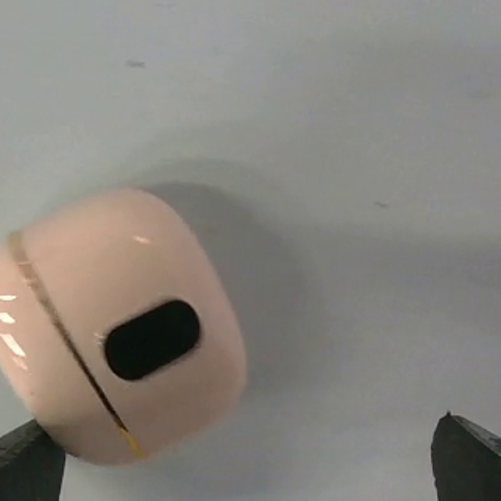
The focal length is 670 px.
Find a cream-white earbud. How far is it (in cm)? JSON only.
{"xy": [108, 321], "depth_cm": 11.8}
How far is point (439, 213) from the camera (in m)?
0.153
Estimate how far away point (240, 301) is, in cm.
14.9
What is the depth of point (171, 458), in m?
0.160
